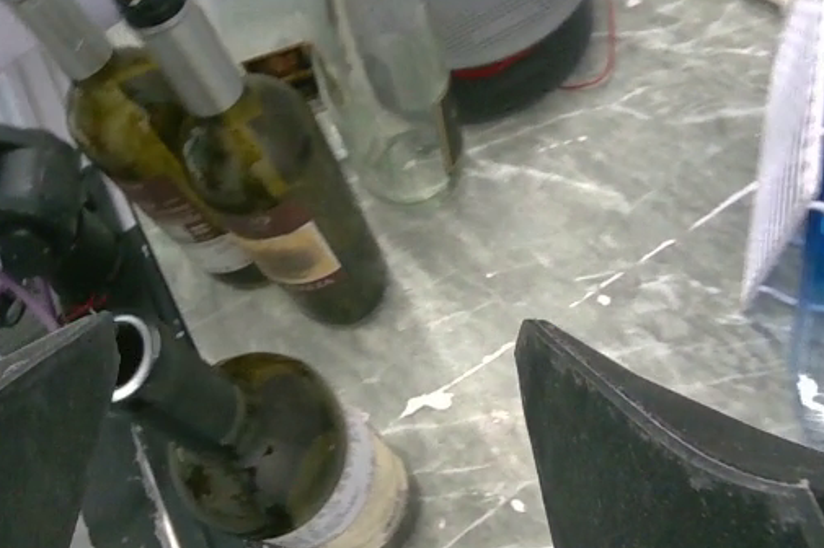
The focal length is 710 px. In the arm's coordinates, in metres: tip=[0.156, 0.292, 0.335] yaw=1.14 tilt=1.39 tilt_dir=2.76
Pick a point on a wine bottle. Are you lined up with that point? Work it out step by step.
Wine bottle: at (128, 116)
Spot straight below the gripper: (486, 532)
Gap right in the picture ≈ -0.152 m
Gap up in the picture ≈ 0.191 m
Picture right, in the arm's axes = (cos(yaw), sin(yaw)) = (cos(1.14), sin(1.14)) = (0.418, 0.909)
Picture up, in the arm's axes = (-sin(yaw), cos(yaw)) = (-0.909, 0.418)
Move = gap right · picture right + gap up · picture up = -0.152 · (0.418, 0.909) + 0.191 · (-0.909, 0.418) = (-0.237, -0.058) m
New position = tip + move = (0.156, 0.292) + (-0.237, -0.058) = (-0.081, 0.234) m
Distance to move = √((-0.237)² + (-0.058)²) = 0.244 m
Lined up (within 0.02 m)? 0.244 ≥ 0.02, so no
